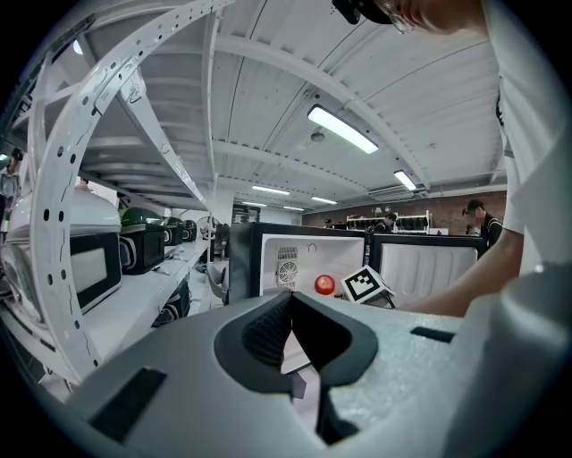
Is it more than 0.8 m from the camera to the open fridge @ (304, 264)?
no
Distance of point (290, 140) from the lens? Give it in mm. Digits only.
2265
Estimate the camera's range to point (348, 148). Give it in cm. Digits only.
225.5
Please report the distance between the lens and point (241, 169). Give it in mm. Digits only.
3475
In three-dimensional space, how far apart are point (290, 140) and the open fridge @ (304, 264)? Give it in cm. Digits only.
244.6
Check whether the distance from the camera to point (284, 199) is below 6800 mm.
yes
